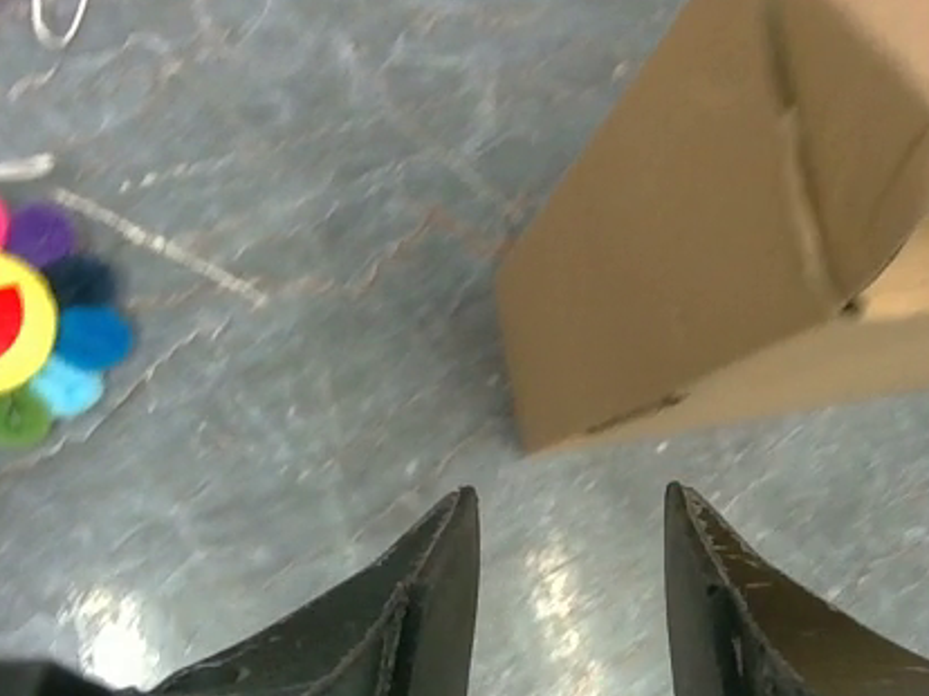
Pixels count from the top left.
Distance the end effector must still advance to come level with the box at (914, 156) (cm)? 1.1cm
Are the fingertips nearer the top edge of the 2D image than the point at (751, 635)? yes
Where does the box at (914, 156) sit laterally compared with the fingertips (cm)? 4.3cm to the right
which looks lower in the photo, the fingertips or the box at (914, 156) the fingertips
